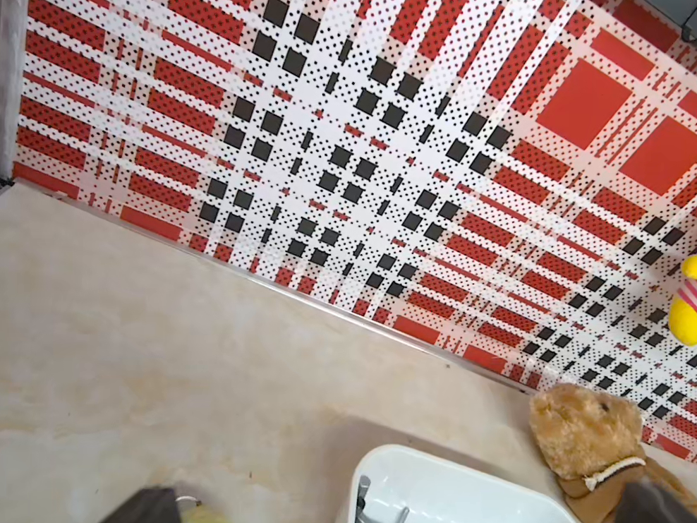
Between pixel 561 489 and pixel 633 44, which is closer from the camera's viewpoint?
pixel 633 44

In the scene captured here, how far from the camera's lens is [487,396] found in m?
0.629

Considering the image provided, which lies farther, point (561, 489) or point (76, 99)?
point (561, 489)

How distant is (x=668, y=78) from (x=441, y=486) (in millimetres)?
439

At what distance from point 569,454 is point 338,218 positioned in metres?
0.367

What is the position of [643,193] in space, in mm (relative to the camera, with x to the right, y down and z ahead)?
(340, -74, 513)

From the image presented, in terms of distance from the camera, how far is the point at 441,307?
2.126 feet

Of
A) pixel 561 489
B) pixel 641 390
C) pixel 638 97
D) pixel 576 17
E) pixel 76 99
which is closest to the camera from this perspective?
pixel 576 17

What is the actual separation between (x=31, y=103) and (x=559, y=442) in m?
0.664

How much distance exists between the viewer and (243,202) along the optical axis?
57.3 centimetres

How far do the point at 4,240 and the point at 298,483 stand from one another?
0.349 meters

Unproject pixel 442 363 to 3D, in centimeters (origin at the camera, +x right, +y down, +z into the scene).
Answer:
(12.9, 12.6, 63.1)

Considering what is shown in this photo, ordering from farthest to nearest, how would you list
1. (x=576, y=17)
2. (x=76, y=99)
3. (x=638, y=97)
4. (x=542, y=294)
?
(x=542, y=294)
(x=76, y=99)
(x=638, y=97)
(x=576, y=17)

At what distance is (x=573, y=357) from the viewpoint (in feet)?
2.224

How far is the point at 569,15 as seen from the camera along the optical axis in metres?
0.414

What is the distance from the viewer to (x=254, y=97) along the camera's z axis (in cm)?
49.5

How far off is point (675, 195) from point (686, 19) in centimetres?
20.7

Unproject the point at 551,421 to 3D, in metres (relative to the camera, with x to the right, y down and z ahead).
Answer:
(0.235, 0.171, 0.532)

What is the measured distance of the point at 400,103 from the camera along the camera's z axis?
0.484m

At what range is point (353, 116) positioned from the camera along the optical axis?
0.498 meters

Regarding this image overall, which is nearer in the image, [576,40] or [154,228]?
[576,40]

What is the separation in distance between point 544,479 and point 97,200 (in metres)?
0.616

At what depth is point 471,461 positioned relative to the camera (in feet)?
1.773
